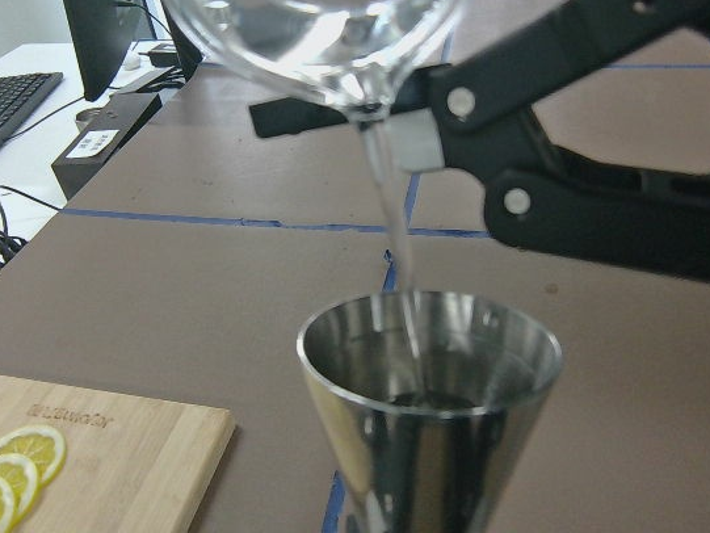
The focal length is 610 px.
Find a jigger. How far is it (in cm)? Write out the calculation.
Pixel: (427, 457)
Edges: (318, 412), (538, 412)
Apparent size = 538 - 318 = 220 px
Actual size ≈ 6.5 cm
Distance = focal length · actual size / apparent size = 610 · 6.5 / 220 = 18.0 cm
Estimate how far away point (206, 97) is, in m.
0.918
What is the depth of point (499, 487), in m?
0.192
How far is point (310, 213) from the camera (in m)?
0.655
